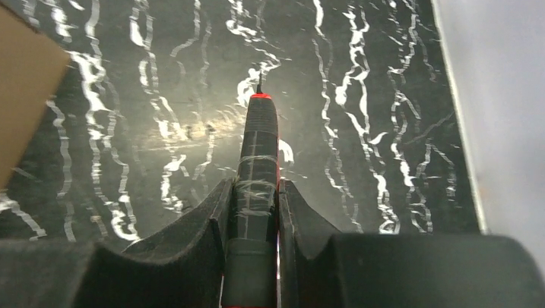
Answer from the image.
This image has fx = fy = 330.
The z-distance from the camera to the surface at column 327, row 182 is 14.2 inches.
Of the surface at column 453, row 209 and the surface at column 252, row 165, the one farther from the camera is the surface at column 453, row 209.
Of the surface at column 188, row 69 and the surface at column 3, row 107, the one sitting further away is the surface at column 188, row 69.
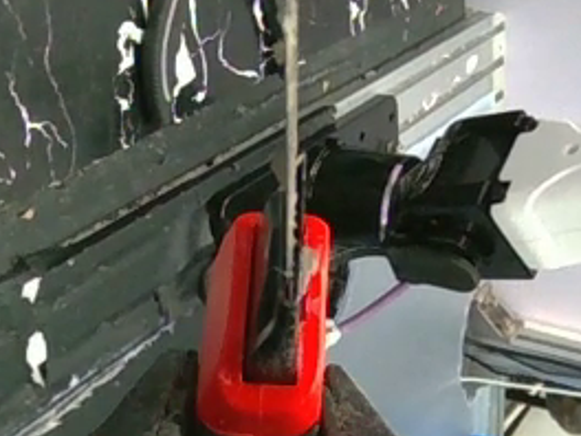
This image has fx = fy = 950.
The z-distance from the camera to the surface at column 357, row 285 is 26.2 inches.
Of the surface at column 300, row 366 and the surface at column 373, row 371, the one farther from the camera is the surface at column 373, row 371.
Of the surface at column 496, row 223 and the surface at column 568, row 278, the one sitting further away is the surface at column 568, row 278.
